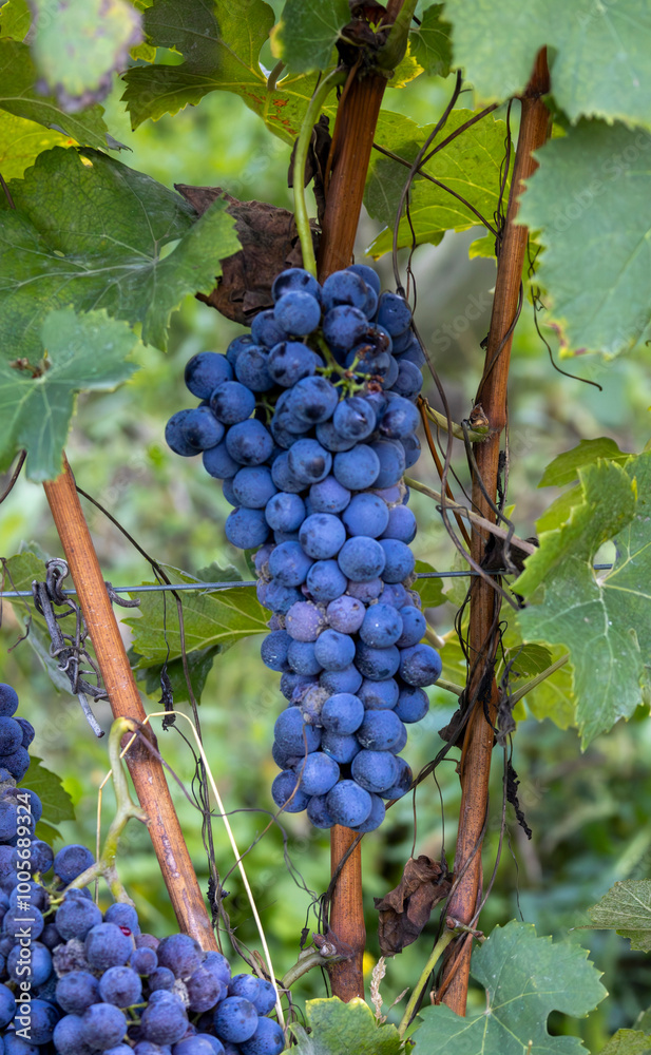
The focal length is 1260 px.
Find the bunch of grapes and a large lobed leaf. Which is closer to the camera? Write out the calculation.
Bunch of grapes: pixel (326, 526), depth ≈ 44.9 cm
Large lobed leaf: pixel (444, 167), depth ≈ 57.8 cm
Comparison: 44.9 < 57.8
Closer: bunch of grapes
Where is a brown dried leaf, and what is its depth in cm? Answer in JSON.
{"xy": [253, 254], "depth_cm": 49.0}
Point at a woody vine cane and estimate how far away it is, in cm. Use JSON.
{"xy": [483, 588], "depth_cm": 52.9}
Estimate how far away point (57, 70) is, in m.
0.402
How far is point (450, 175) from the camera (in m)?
0.582
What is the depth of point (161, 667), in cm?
58.9
